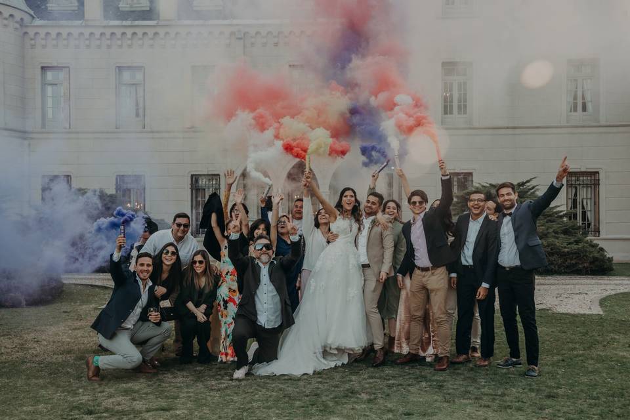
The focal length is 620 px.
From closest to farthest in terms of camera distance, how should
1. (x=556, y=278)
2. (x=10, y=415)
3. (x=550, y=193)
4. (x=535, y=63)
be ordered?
(x=10, y=415) → (x=550, y=193) → (x=556, y=278) → (x=535, y=63)

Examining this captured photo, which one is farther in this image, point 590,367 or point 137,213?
point 137,213

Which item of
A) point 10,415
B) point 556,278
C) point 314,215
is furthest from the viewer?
point 556,278

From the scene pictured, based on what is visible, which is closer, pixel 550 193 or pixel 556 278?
pixel 550 193

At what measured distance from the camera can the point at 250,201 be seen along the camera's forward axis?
22.5 metres

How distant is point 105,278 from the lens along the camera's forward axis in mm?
16922

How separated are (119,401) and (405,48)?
1670 centimetres

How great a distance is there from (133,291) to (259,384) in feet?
5.91

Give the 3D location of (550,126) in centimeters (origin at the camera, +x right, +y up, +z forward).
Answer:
(852, 302, 2242)

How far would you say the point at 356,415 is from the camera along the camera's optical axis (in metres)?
5.58

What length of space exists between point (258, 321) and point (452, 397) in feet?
7.92

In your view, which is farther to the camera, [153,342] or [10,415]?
[153,342]

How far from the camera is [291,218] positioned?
981 centimetres

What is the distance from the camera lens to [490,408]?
5.79 m

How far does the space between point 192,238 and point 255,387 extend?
2.66m

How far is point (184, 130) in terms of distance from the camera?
22500 mm

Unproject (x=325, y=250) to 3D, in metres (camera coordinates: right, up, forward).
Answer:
(0.14, -0.52, 8.02)

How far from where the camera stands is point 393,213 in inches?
324

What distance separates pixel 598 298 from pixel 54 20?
1998 cm

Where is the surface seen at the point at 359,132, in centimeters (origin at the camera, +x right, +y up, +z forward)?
(141, 242, 1952)

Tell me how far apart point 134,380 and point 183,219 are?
216 centimetres

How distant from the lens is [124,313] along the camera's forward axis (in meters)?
7.02

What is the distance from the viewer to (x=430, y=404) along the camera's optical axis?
5.93 metres
